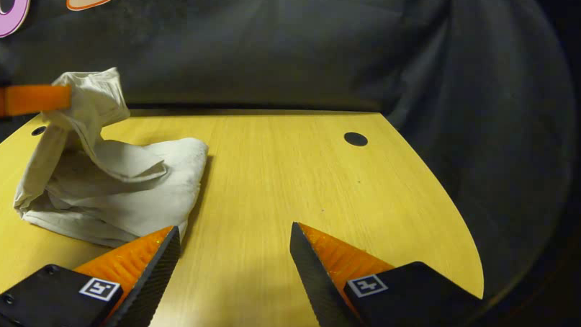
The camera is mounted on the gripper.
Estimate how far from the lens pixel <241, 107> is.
Around 583 mm

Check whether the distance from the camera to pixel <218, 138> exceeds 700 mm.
No

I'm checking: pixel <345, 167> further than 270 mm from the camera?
Yes

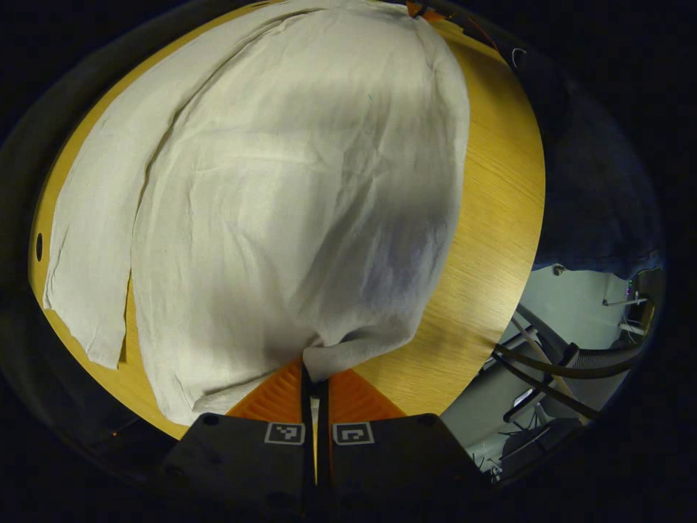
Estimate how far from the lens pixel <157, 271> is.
Around 137 mm

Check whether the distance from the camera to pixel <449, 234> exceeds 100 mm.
Yes

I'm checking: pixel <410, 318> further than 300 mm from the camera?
No

